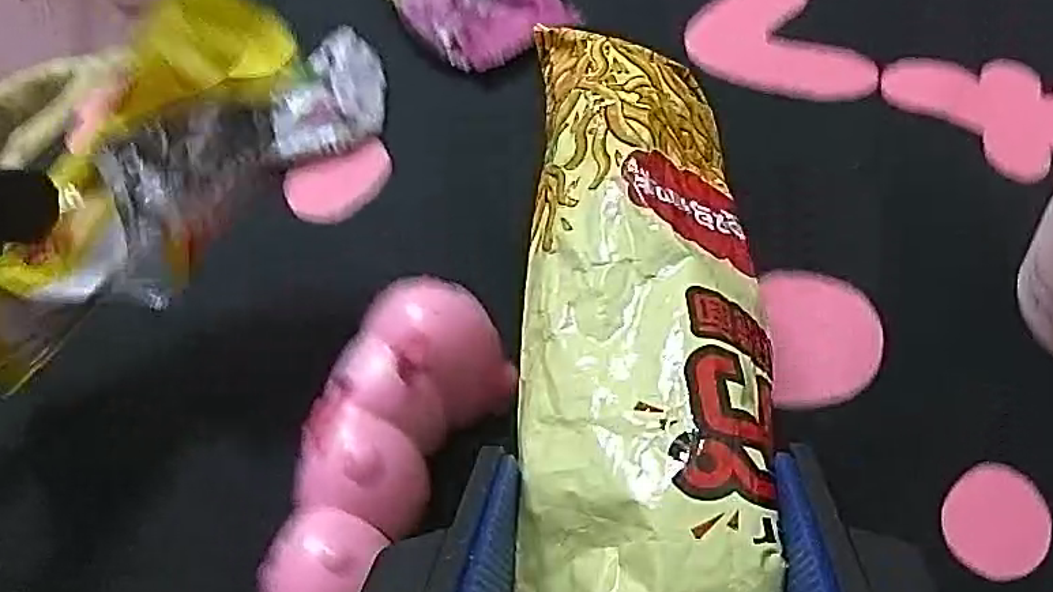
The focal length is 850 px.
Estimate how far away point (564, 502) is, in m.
0.114
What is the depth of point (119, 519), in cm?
18.2
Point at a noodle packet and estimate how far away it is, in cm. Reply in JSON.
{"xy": [624, 384], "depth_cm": 12.4}
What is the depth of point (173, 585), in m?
0.169
